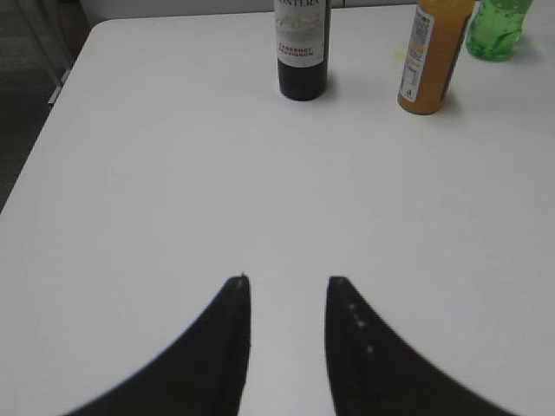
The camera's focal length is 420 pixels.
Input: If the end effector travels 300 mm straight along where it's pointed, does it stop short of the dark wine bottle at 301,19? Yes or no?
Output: yes
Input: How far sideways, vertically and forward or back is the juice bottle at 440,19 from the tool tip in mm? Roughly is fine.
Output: 148 right, then 86 up, then 340 forward
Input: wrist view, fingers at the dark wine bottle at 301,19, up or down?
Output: up
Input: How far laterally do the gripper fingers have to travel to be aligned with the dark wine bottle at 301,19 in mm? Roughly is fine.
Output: 17 right
